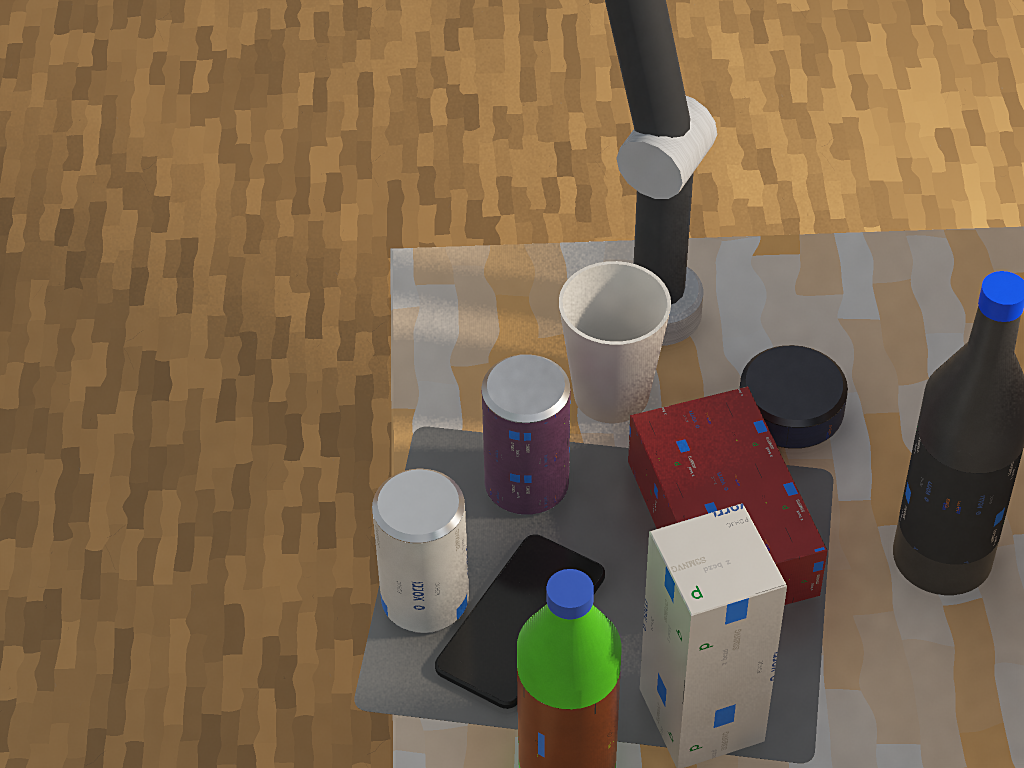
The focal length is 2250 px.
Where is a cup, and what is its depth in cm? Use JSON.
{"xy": [613, 316], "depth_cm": 180.1}
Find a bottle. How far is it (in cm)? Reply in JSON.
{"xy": [966, 451], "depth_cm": 156.2}
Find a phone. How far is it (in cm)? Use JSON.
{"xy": [502, 619], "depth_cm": 167.3}
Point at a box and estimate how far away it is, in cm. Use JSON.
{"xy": [723, 472], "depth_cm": 169.5}
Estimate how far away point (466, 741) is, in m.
1.616
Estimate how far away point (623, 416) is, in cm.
179.7
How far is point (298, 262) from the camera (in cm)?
287.4
